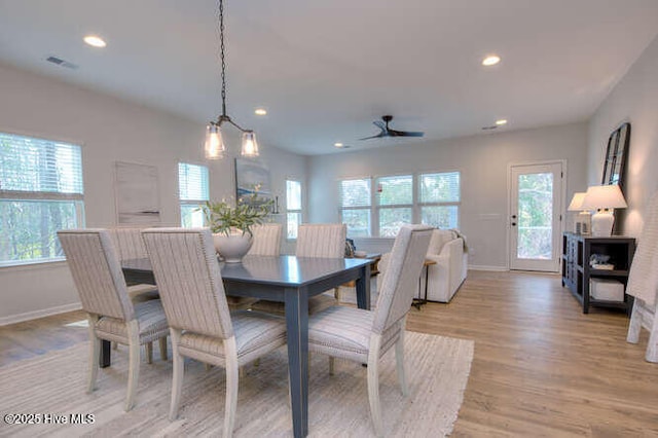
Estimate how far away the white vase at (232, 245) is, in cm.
221.3
